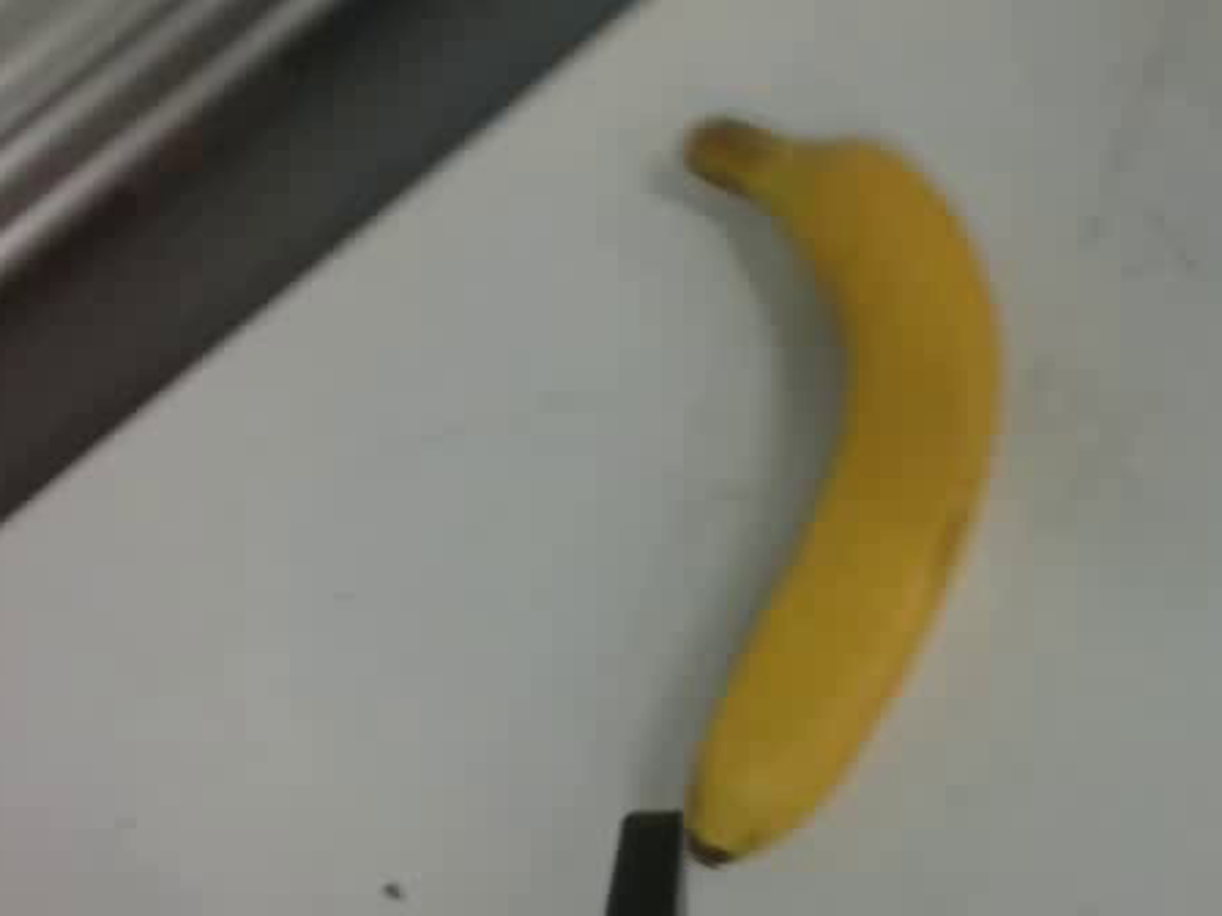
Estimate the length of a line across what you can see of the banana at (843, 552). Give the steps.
Physical span ≈ 15.3 cm
Edge pixels: (843, 140), (843, 780)
Apparent span = 780 - 140 = 640 px
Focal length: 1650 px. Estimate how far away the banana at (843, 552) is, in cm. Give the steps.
Depth = focal length · physical span / apparent span = 1650 · 15.3 / 640 = 39.4 cm
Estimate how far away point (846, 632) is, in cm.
36.7
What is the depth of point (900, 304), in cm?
38.4
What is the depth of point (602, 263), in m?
0.43
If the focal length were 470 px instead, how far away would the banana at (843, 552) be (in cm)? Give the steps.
Depth = focal length · physical span / apparent span = 470 · 15.3 / 640 = 11.2 cm
